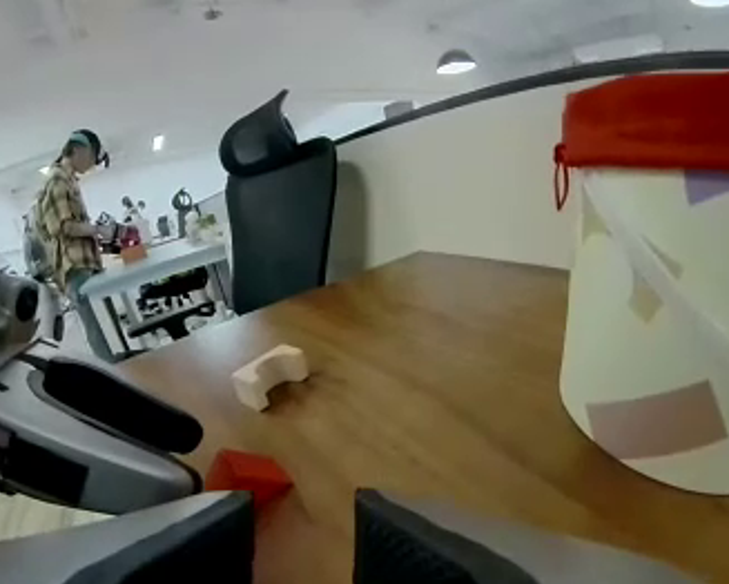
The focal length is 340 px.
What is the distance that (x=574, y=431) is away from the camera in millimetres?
192

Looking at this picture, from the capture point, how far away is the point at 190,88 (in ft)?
11.29

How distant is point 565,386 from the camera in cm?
21.6

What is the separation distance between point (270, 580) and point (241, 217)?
3.280 feet

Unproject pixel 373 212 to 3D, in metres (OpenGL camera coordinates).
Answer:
(0.023, 0.186, -0.795)

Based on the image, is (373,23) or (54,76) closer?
(54,76)

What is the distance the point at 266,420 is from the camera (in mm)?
245

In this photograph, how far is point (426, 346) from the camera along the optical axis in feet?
1.06

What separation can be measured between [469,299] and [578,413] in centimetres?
23.9

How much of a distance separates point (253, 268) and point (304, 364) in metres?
0.72

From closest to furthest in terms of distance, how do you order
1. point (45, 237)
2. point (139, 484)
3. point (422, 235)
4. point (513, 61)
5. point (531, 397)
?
point (139, 484) → point (531, 397) → point (422, 235) → point (45, 237) → point (513, 61)

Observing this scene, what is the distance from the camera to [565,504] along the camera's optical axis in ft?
0.47

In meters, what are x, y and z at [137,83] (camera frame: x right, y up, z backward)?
(-2.526, 2.525, -3.095)

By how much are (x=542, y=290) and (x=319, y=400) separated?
0.31 m

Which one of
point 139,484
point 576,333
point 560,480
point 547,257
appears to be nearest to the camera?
point 139,484

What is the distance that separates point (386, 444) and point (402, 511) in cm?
12.9

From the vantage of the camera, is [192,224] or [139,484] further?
[192,224]

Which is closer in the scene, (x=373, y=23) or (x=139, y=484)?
(x=139, y=484)

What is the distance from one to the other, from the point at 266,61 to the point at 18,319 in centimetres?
476.7

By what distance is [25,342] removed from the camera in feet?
0.39

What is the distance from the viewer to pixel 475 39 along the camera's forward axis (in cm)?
473.1

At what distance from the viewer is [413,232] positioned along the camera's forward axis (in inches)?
27.92

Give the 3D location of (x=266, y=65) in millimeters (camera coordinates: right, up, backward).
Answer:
(-1133, 2882, -3759)
